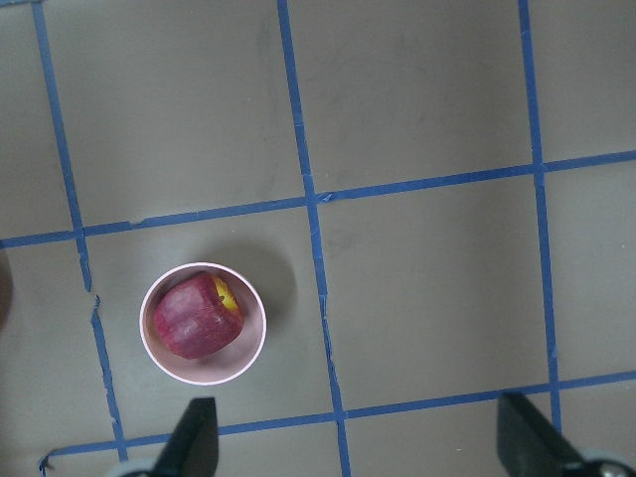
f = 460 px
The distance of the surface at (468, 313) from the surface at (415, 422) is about 0.134 m.
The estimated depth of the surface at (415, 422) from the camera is 0.506 m.
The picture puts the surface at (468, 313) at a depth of 0.490 m.
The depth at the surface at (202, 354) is 0.448 m.
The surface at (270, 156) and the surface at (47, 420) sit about 0.380 m from each other.
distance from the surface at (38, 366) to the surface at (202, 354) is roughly 0.198 m
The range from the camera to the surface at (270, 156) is 0.470 m.
